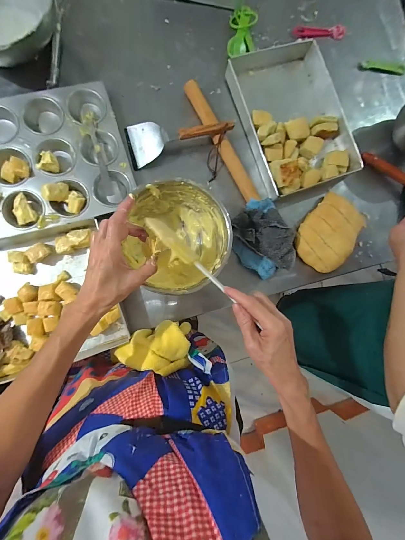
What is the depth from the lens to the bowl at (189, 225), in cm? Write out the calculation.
Edges: (178, 179), (178, 294)
True size across the line of sight: about 21.4 cm
Size in the image = 294 - 179 = 115 px
Focal length: about 240 px
Depth = focal length * true size / size in the image = 240 * 21.4 / 115 = 44.7 cm
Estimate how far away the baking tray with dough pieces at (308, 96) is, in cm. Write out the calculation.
Edges: (242, 55), (297, 199)
True size across the line of sight: about 34.3 cm
Size in the image = sqrt((297 - 242)^2 + (199 - 55)^2) = 154 px
Depth = focal length * true size / size in the image = 240 * 34.3 / 154 = 53.5 cm
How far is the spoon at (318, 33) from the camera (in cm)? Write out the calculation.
Edges: (291, 32), (345, 32)
True size across the line of sight: about 12.9 cm
Size in the image = 345 - 291 = 54 px
Depth = focal length * true size / size in the image = 240 * 12.9 / 54 = 57.3 cm
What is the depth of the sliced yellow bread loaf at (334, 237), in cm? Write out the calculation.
Edges: (352, 204), (306, 264)
True size across the line of sight: about 16.8 cm
Size in the image = sqrt((352 - 306)^2 + (264 - 204)^2) = 76 px
Depth = focal length * true size / size in the image = 240 * 16.8 / 76 = 53.1 cm
